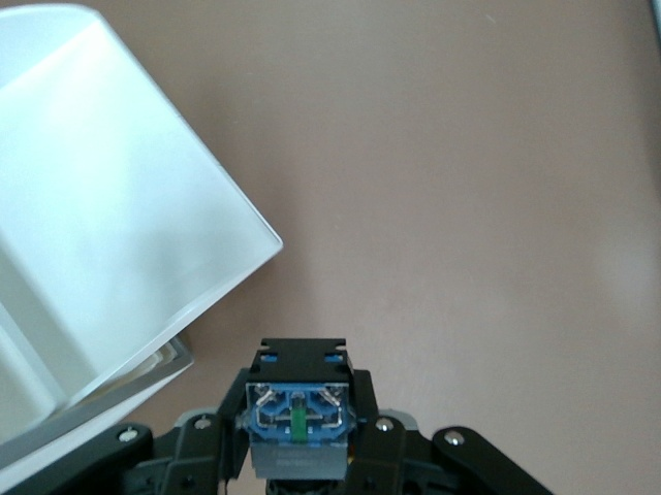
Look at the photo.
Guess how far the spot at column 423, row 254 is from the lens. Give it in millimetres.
About 455 mm
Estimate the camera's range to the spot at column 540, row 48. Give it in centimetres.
About 47.8 cm
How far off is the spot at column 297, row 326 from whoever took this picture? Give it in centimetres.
About 45.0 cm
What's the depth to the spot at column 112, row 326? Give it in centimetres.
About 31.1 cm
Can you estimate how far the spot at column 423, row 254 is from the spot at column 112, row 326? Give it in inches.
About 12.5 in
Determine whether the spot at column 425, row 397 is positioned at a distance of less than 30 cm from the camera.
Nope
